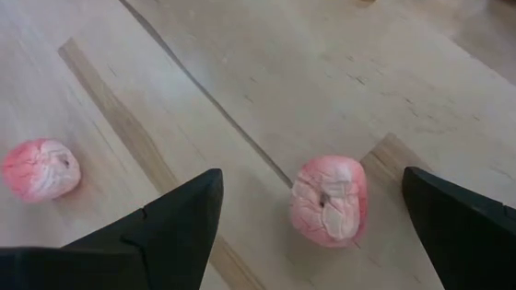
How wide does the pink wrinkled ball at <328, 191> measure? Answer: 2.6 centimetres
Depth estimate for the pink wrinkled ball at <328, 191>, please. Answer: 10.0 centimetres
